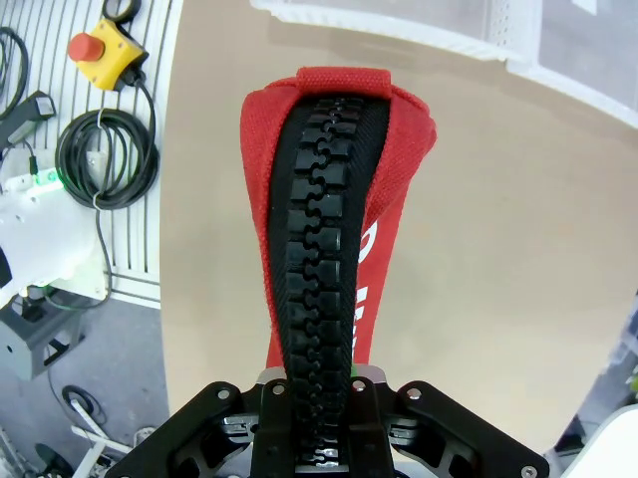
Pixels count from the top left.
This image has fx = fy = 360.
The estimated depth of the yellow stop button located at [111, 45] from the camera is 358 millimetres.
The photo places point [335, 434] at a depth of 91 millimetres.
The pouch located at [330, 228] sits 77 millimetres from the camera.
